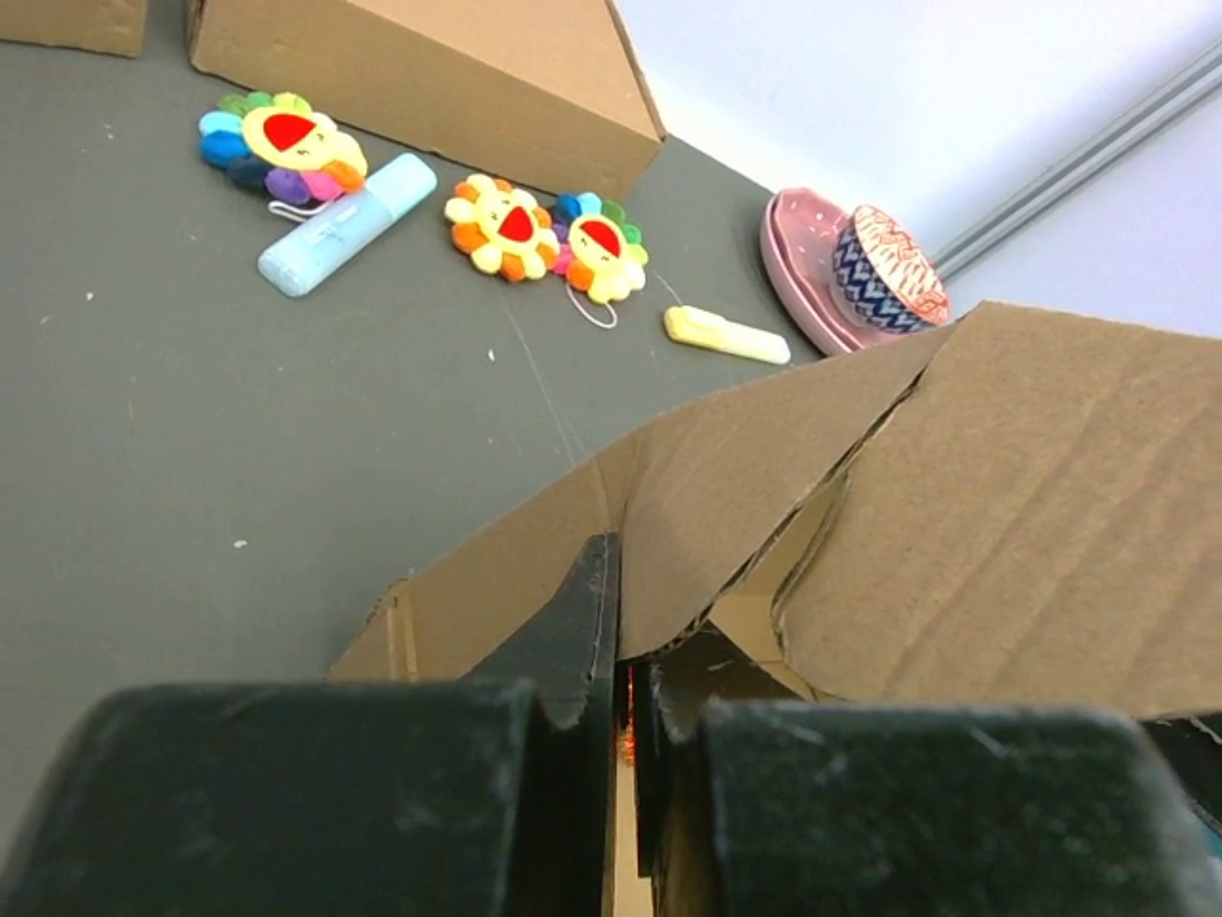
the blue tube at pixel (325, 243) - width ... 2.3 centimetres.
depth order the blue tube at pixel (325, 243) vs the box at pixel (527, 94) - farther ... The box.
the flower toy at pixel (503, 228) physical width ... 6.5 centimetres.
the cardboard at pixel (965, 511) depth (from camera) ... 8.3 centimetres.
the box at pixel (527, 94) / the flower toy at pixel (503, 228) distance ... 7.9 centimetres.
